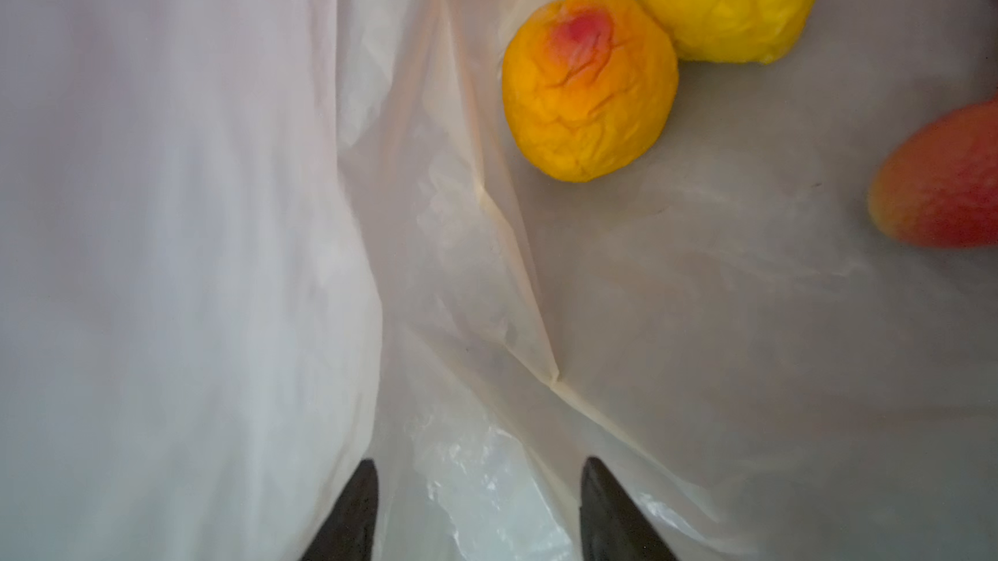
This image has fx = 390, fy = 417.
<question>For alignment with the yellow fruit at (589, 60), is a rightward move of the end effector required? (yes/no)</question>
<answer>Yes.</answer>
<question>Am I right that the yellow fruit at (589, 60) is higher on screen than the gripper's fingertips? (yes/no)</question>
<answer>Yes.</answer>
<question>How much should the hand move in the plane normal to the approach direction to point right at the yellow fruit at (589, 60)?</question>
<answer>0.039 metres to the right, 0.087 metres up.</answer>
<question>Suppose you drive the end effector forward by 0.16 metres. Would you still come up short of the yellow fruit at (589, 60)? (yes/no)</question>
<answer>No.</answer>
